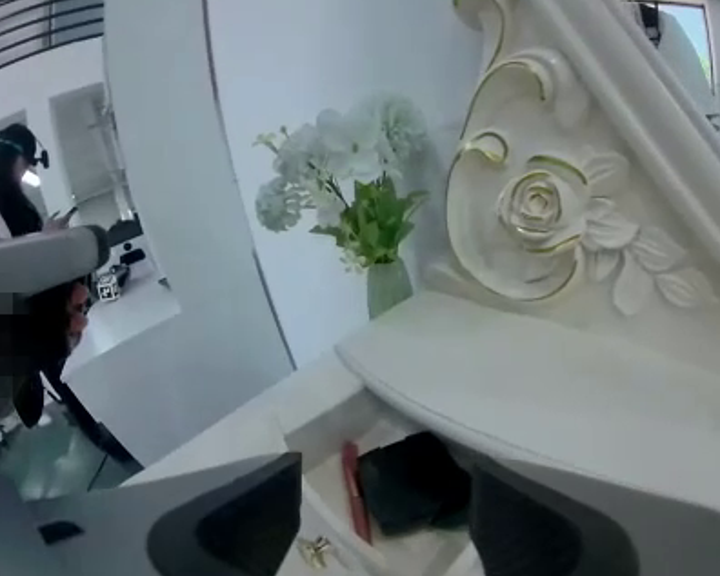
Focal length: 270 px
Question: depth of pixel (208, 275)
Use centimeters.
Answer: 68.3 cm

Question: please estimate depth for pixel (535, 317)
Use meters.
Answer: 0.205 m

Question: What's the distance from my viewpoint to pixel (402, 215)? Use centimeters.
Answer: 26.2 cm

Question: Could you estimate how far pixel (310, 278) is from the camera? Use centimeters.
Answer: 58.2 cm

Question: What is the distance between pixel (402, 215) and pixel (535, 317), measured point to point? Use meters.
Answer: 0.153 m

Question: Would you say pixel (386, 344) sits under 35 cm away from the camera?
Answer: Yes

